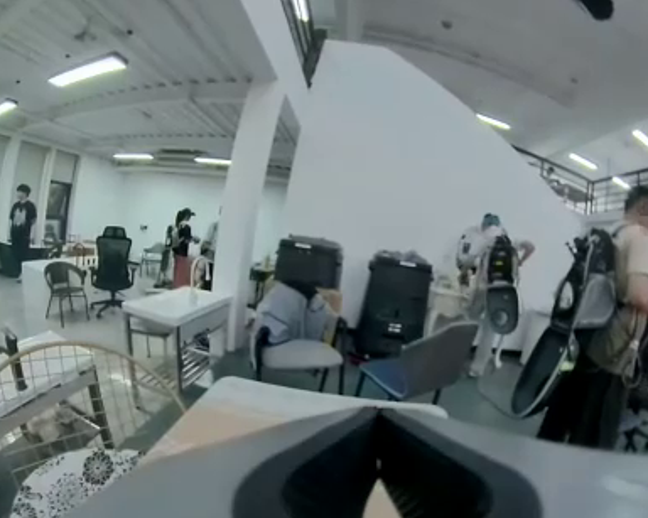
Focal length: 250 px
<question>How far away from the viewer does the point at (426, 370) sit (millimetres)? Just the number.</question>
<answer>949</answer>
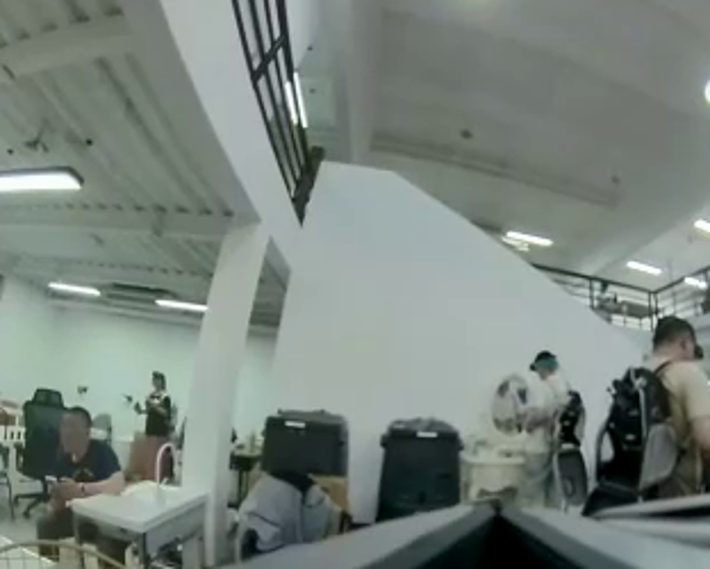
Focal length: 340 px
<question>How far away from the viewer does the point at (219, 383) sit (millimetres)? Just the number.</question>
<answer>2248</answer>
